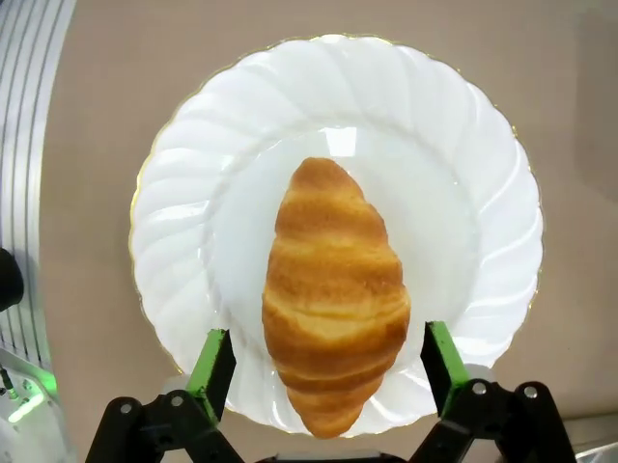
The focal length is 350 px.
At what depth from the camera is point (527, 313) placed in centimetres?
18.7

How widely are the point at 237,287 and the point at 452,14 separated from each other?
19.1 cm

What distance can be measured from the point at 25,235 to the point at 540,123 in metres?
0.530

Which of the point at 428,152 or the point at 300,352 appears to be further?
the point at 428,152

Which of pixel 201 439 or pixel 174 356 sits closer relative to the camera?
pixel 201 439

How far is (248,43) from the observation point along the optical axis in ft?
0.525

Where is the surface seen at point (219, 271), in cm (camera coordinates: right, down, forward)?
(-4.8, 1.7, 18.0)

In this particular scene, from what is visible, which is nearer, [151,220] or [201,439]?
[201,439]

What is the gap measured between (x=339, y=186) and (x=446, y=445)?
4.24 inches

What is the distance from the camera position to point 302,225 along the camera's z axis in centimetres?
14.4

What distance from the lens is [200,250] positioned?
0.579 feet

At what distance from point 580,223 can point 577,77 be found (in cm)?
9.3

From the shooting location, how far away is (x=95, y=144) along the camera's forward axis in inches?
6.86

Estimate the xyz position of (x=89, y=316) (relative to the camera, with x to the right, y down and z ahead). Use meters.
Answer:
(-0.149, 0.053, 0.199)

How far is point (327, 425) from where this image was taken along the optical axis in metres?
0.164

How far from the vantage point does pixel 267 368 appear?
189 mm

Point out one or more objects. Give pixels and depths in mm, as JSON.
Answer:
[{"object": "scalloped white plate", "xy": [455, 145], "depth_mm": 158}]

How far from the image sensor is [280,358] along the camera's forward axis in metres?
0.147
